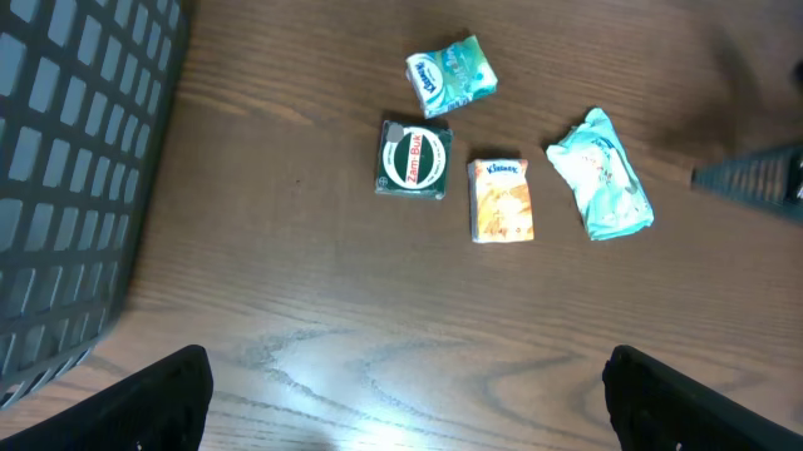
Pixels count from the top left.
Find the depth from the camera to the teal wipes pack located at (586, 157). 372 millimetres
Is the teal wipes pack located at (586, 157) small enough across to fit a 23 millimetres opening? no
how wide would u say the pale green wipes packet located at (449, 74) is 69 millimetres
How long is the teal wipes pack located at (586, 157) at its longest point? 110 millimetres
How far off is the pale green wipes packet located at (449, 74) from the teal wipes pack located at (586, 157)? 146 millimetres
